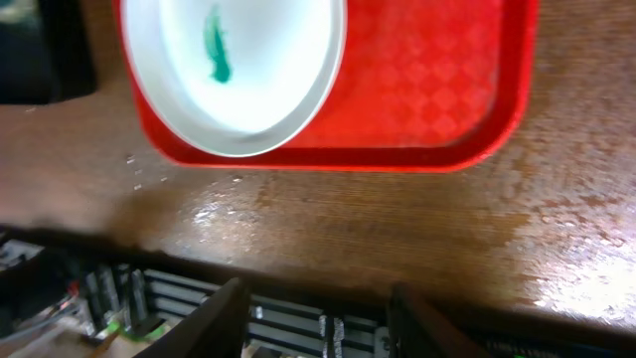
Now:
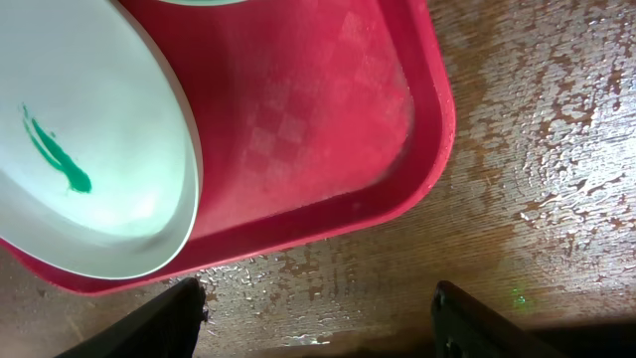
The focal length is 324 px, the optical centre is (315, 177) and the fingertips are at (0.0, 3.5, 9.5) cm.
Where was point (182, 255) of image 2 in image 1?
[270, 153]
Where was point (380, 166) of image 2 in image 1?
[453, 134]
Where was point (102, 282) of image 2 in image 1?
[199, 154]
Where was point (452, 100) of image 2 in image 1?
[524, 106]
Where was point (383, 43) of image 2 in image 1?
[492, 48]
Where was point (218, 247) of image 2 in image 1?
[297, 157]
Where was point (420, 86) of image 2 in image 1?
[506, 87]
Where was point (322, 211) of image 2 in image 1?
[396, 154]
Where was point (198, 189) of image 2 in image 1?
[316, 108]
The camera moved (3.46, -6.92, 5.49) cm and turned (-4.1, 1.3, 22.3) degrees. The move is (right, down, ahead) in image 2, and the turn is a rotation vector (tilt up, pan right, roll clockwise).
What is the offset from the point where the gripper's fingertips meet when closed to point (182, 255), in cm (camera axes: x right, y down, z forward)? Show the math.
Same point in image 1: (270, 153)
Lens distortion: small
Corrected for the turn = (270, 153) rotated by (4.1, -1.3, -22.3) degrees = (252, 151)
Parallax in y = 151 - 255 = -104 px
Pixels from centre = 151 - 177 = -26 px
Depth = (focal length · move down - pixels from centre · move ahead) / parallax = (324 · (-6.92) - (-26) · 5.49) / (-104) = (-2242.08 - (-142.74)) / (-104) = -2099.34 / (-104) = 20.2 cm
Right of the camera = (x - centre x) · depth / focal length = (182 - 315) · 20.2 / 324 = -8.3 cm
Down from the camera = (y - centre y) · depth / focal length = (255 - 177) · 20.2 / 324 = 4.9 cm
From the fingertips = (right, down, depth) - fingertips = (-8.3, 4.9, 20.2) - (0.0, 3.5, 9.5) = (-8.3, 1.4, 10.7) cm
Would closing now pinch that exact spot? no
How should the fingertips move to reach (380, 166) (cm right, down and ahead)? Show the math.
Same point in image 1: (453, 134)
Lens distortion: small
Corrected for the turn = (453, 134) rotated by (4.1, -1.3, -22.3) degrees = (416, 63)
Parallax in y = 63 - 166 = -103 px
Pixels from centre = 63 - 177 = -114 px
Depth = (focal length · move down - pixels from centre · move ahead) / parallax = (324 · (-6.92) - (-114) · 5.49) / (-103) = (-2242.08 - (-625.86)) / (-103) = -1616.22 / (-103) = 15.7 cm
Right of the camera = (x - centre x) · depth / focal length = (380 - 315) · 15.7 / 324 = 3.1 cm
Down from the camera = (y - centre y) · depth / focal length = (166 - 177) · 15.7 / 324 = -0.5 cm
From the fingertips = (right, down, depth) - fingertips = (3.1, -0.5, 15.7) - (0.0, 3.5, 9.5) = (3.1, -4.0, 6.2) cm
Would closing now pinch that exact spot? no
